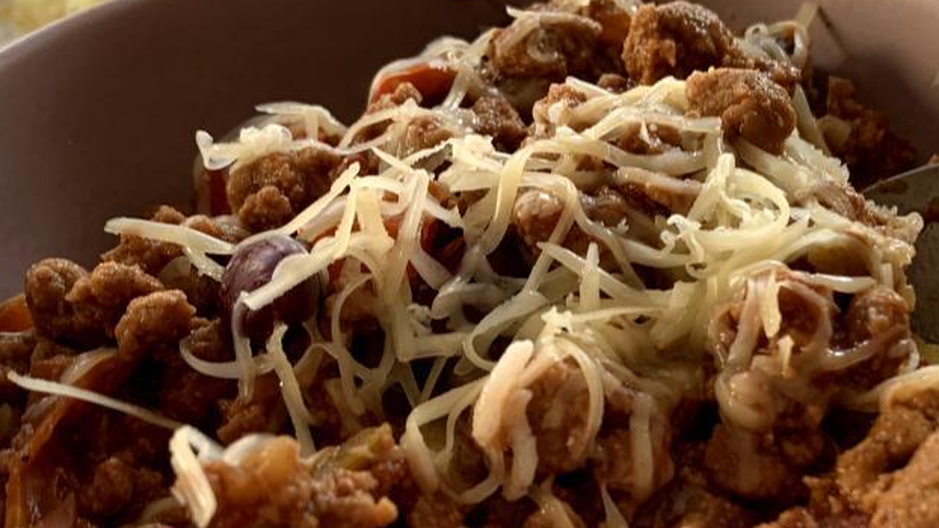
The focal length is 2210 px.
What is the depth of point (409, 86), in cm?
28.4
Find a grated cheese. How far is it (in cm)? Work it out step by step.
Location: (572, 290)
Edge pixels: (116, 231), (914, 239)
Size in the image = √((914 - 116)² + (239 - 231)²) = 798 px
True size ≈ 9.0 cm
Depth = focal length · true size / size in the image = 2210 · 9.0 / 798 = 24.9 cm
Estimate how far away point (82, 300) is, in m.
0.249
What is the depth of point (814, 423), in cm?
24.1
